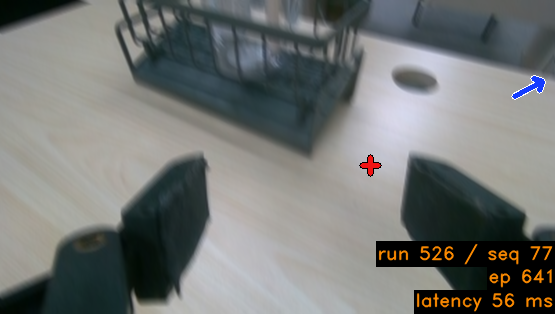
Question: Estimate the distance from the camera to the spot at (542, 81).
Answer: 339 mm.

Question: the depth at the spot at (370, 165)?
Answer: 253 mm.

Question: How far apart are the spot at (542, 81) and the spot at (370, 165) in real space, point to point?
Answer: 257 mm.

